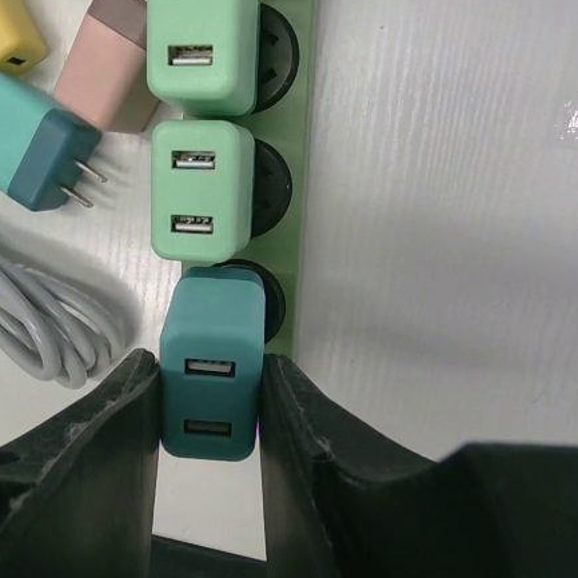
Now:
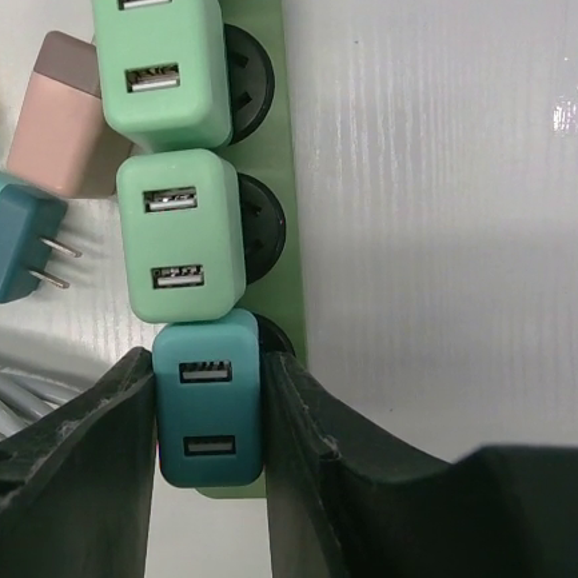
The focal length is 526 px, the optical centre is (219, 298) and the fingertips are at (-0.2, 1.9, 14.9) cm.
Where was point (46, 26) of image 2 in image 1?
out of view
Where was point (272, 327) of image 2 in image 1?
[270, 278]
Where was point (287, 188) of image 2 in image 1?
[297, 159]
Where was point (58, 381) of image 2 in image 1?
[72, 286]
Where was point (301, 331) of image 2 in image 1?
[294, 287]
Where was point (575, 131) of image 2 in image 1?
[565, 143]
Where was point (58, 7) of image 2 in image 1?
out of view
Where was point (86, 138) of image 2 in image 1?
[125, 79]
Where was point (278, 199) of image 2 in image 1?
[288, 167]
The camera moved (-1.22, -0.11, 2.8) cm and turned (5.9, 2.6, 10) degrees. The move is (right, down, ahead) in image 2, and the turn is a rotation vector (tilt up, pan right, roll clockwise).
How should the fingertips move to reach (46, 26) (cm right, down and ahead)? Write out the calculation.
In image 1: out of view, so can't triangulate
Depth by eye ≈ 19.1 cm
Right of the camera ≈ -6.4 cm
Down from the camera ≈ -10.0 cm
From the fingertips = (right, down, depth) − fingertips = (-6.4, -10.0, 19.1) − (-0.2, 1.9, 14.9) = (-6.2, -11.9, 4.2) cm
If I closed now, would that point be between the fingertips? no
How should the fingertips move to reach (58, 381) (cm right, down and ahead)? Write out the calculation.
In image 1: (72, 286)
Lens distortion: small
With the camera's turn undone = (72, 286) rotated by (-5.9, -2.6, -10) degrees = (50, 369)
Shift in y = 369 − 381 = -12 px
Pixels from centre = 369 − 298 = 71 px
Depth = (focal length × move down − pixels from centre × move ahead) / shift = (526 × (-0.11) − 71 × 2.8) / (-12) = (-57.86 − 198.8) / (-12) = -256.66 / (-12) = 21.4 cm
Right of the camera = (x − centre x) × depth / focal length = (58 − 219) × 21.4 / 526 = -6.6 cm
Down from the camera = (y − centre y) × depth / focal length = (381 − 298) × 21.4 / 526 = 3.4 cm
From the fingertips = (right, down, depth) − fingertips = (-6.6, 3.4, 21.4) − (-0.2, 1.9, 14.9) = (-6.4, 1.5, 6.5) cm
If I closed now, would that point be between the fingertips? no
